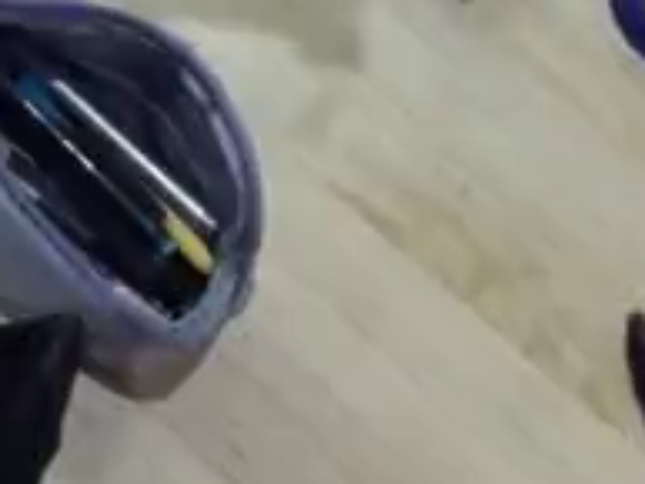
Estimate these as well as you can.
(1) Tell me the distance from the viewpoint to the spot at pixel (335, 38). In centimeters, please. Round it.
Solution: around 60 centimeters
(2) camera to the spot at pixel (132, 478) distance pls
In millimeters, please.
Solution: around 495 millimeters
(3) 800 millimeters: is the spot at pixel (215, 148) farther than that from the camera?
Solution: no
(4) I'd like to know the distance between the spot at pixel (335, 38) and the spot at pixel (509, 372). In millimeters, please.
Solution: around 185 millimeters
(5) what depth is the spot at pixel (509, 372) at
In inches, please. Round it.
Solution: around 22 inches
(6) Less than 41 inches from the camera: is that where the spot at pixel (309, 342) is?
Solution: yes
